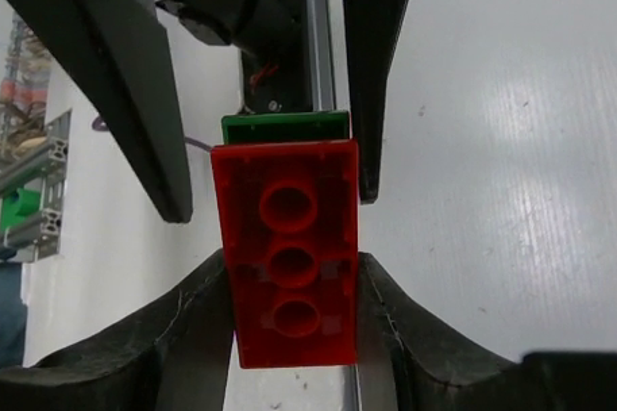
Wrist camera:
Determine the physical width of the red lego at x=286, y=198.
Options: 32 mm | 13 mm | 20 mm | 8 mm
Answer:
32 mm
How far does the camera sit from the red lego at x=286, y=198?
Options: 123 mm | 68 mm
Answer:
123 mm
